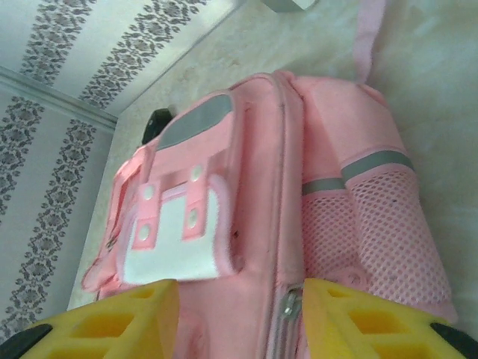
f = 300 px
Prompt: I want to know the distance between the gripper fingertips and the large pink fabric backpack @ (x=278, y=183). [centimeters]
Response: My estimate: 10.5cm.

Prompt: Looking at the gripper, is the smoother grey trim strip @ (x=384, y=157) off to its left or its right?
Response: Right for the smoother grey trim strip @ (x=384, y=157).

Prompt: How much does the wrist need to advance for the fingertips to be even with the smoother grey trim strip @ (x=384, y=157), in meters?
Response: 0.087m along the approach axis.

